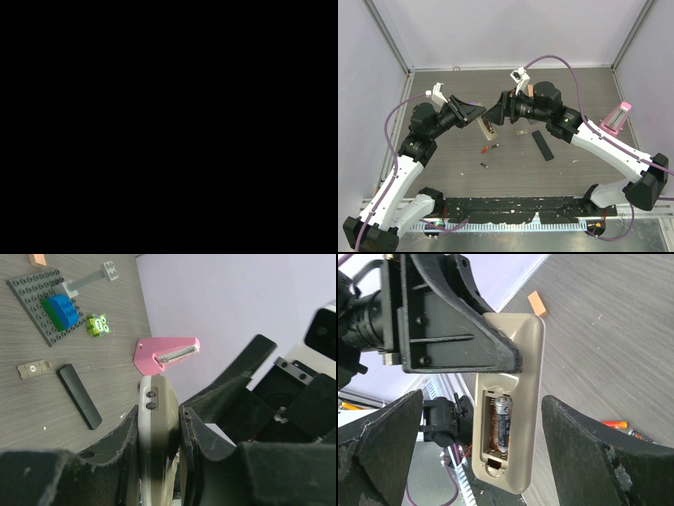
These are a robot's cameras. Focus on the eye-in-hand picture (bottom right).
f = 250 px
finger-to-remote control at x=530, y=369 gap: 3.8 centimetres
the dark battery at x=503, y=423 sideways distance from gripper: right: 1.5 centimetres
